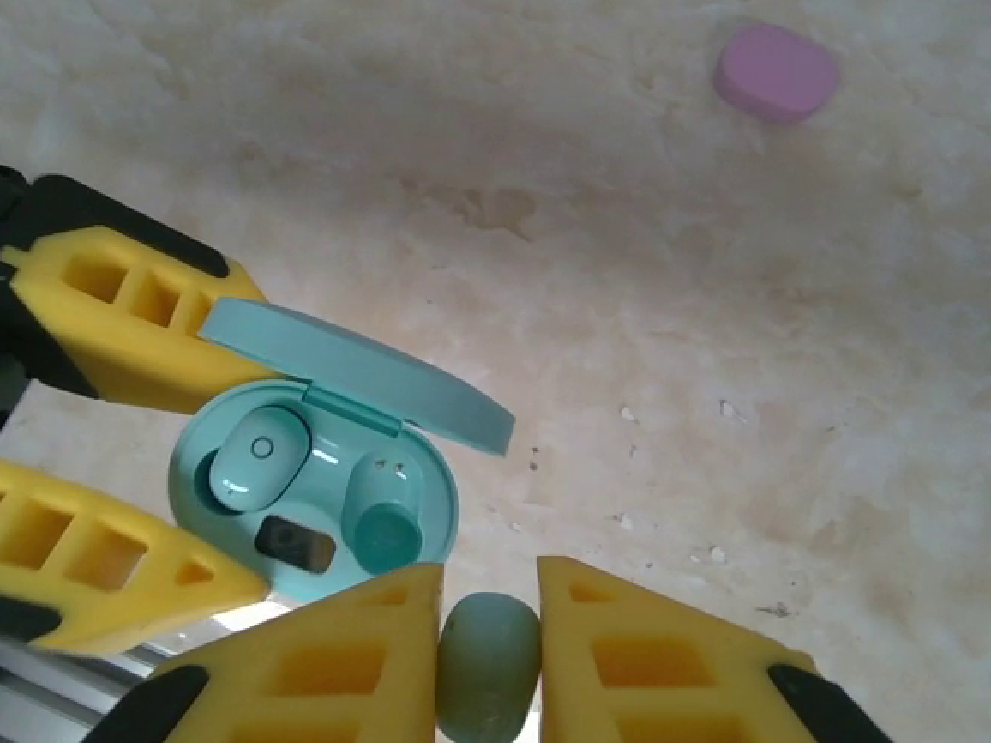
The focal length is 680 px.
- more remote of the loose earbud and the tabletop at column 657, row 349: tabletop
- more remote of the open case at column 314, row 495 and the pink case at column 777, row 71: pink case
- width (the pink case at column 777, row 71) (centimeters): 6.0
